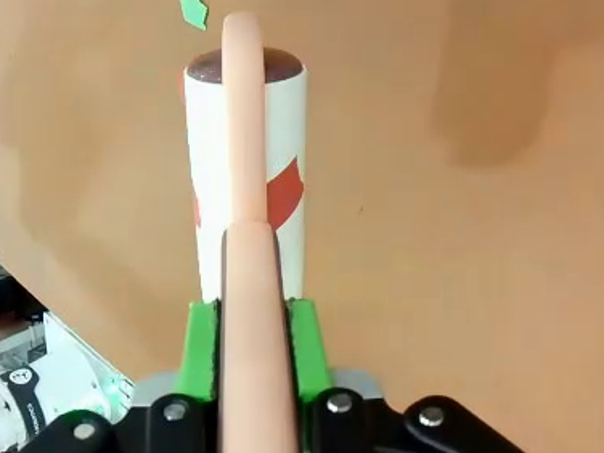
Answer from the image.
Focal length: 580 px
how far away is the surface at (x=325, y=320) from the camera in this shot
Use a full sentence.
The distance from the camera to the surface at (x=325, y=320) is 42.1 centimetres.

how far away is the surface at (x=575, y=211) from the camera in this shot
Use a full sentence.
The distance from the camera to the surface at (x=575, y=211) is 28.5 centimetres.

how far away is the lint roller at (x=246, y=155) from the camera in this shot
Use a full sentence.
The distance from the camera to the lint roller at (x=246, y=155) is 16.1 centimetres.

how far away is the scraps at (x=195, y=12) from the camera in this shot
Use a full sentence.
The distance from the camera to the scraps at (x=195, y=12) is 42.5 centimetres.

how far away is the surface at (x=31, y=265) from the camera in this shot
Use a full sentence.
The distance from the camera to the surface at (x=31, y=265) is 75.9 centimetres.

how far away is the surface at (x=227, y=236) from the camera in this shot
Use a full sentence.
The distance from the camera to the surface at (x=227, y=236) is 16.6 centimetres.

